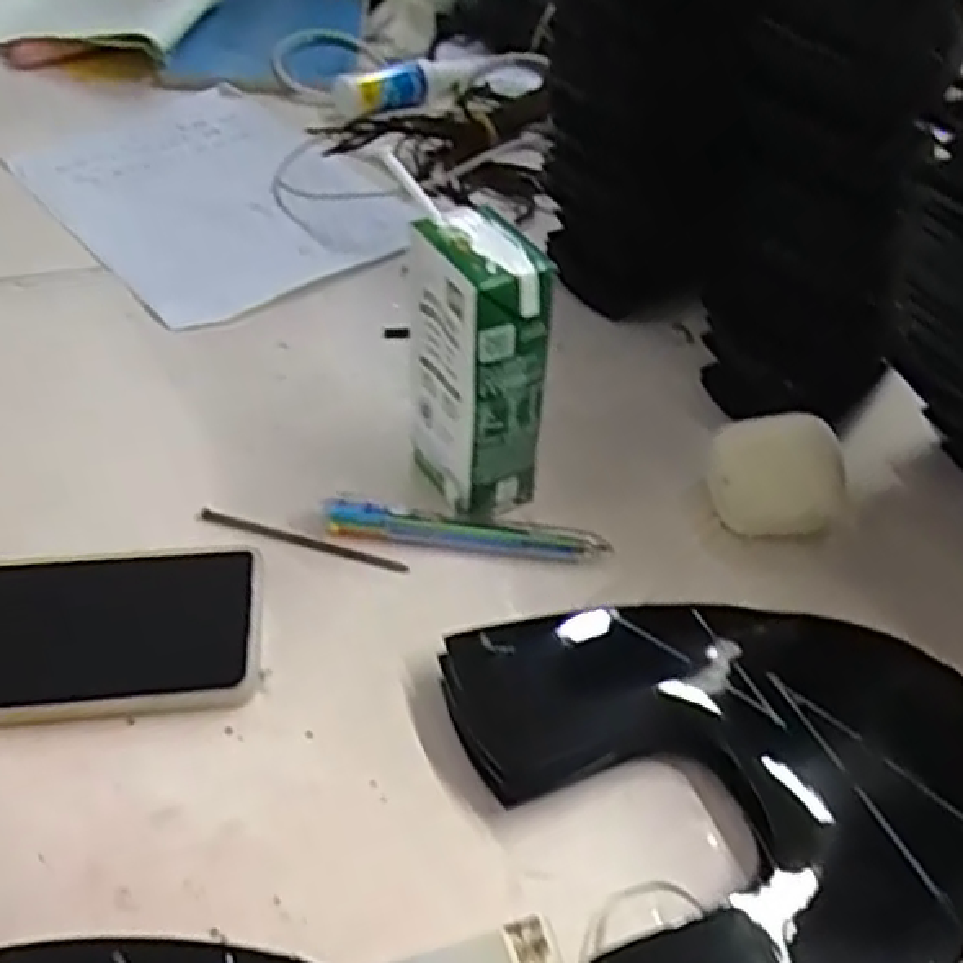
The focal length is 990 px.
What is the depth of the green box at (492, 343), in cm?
43.7
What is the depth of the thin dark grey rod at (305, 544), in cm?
44.8
